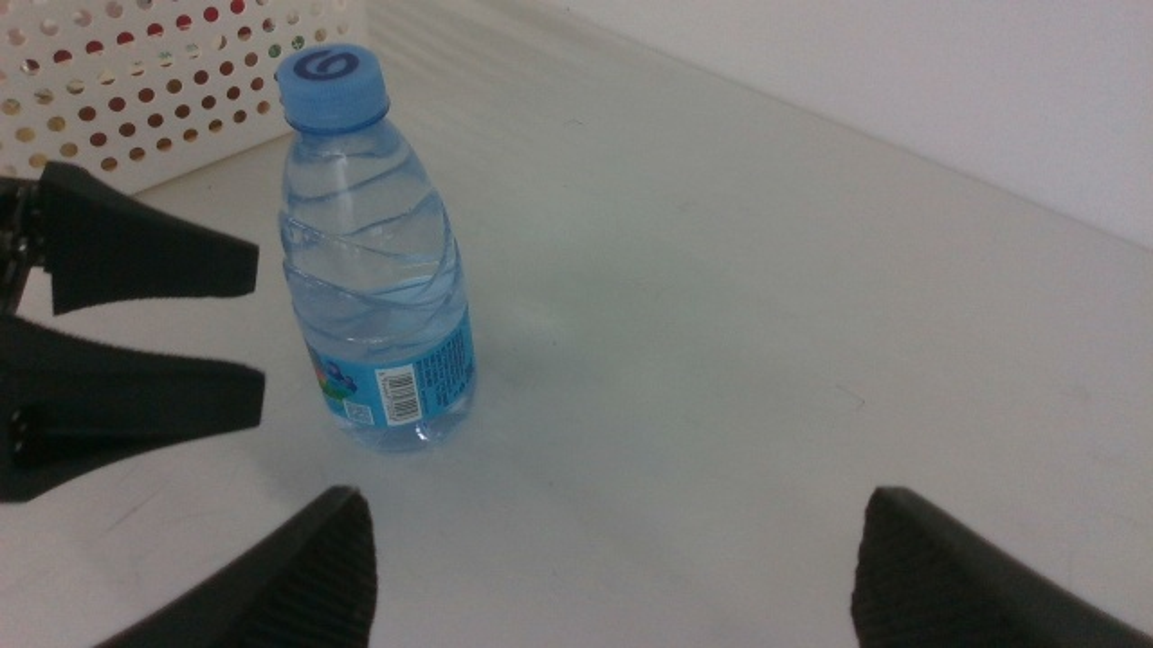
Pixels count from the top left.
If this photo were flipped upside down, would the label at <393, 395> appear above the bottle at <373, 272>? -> Yes
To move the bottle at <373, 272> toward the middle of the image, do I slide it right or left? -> Right
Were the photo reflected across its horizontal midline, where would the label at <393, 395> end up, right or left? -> Left
